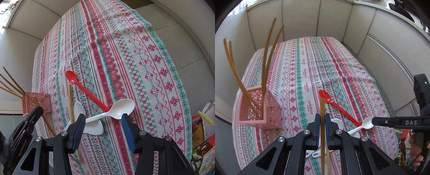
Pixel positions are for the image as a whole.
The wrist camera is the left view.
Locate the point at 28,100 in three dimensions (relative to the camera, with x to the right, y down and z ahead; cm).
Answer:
(-24.1, 3.7, 19.9)

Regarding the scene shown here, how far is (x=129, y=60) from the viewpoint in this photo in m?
0.180

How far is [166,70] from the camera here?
14.4 cm

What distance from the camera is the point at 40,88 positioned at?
32.6 centimetres

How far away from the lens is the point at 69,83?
9.66 inches

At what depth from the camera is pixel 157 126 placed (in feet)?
0.463

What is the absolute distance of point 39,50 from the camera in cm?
43.0

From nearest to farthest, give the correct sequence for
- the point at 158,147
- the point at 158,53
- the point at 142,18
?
the point at 158,147 < the point at 158,53 < the point at 142,18

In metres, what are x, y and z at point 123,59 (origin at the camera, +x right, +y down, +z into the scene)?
(0.035, -0.059, 0.185)

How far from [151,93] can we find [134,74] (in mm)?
48

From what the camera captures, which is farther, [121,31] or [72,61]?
[72,61]

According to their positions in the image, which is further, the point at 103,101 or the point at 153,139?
the point at 103,101

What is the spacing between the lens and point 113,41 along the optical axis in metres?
0.200

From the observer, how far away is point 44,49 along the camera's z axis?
389 millimetres

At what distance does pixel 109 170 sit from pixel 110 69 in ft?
0.841

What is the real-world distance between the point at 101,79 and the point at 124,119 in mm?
116

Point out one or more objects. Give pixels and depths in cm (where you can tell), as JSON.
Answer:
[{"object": "red spoon", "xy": [86, 90], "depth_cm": 20.7}, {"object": "wire rack", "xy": [210, 141]}, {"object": "basket", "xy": [45, 100], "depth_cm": 26.3}, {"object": "white spoon", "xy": [118, 109], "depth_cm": 16.8}]

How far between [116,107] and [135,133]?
9.5 centimetres
